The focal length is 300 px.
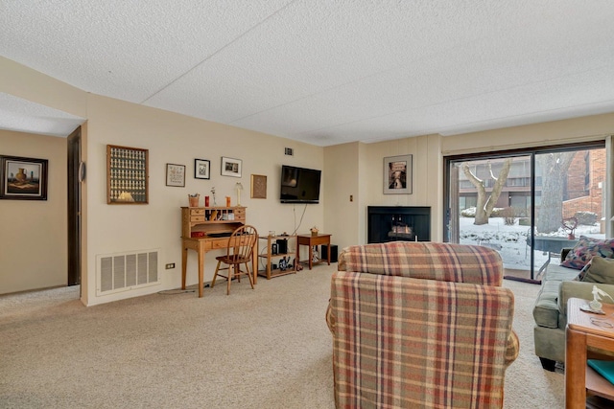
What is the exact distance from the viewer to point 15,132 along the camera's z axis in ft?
13.1

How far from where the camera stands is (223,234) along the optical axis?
169 inches

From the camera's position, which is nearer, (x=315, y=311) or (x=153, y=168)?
(x=315, y=311)

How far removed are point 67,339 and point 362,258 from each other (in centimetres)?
268

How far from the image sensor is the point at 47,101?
2900 mm

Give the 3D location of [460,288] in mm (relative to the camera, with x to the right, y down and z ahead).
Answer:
(637, 349, 1236)

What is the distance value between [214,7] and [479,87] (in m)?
2.68

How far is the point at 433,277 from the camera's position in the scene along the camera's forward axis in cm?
132

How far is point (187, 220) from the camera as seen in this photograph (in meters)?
3.96

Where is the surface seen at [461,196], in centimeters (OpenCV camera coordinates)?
(270, -13, 521)

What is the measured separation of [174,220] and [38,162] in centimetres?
210

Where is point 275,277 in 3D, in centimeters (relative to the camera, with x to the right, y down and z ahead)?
(-50, 117, 478)

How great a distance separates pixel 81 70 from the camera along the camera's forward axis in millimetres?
2775

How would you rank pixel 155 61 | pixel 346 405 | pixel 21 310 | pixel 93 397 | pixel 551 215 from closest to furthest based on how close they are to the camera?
pixel 346 405, pixel 93 397, pixel 155 61, pixel 21 310, pixel 551 215

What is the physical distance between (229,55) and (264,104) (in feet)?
4.05

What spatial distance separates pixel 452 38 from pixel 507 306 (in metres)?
1.96

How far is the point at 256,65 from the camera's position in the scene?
2.67 metres

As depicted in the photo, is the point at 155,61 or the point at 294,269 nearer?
the point at 155,61

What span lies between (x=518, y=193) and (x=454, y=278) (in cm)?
429

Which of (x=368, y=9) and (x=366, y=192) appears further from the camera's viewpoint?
(x=366, y=192)

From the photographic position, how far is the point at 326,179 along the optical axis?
246 inches

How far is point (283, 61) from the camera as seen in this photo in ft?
8.52

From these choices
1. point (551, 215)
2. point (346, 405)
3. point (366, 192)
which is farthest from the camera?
point (366, 192)
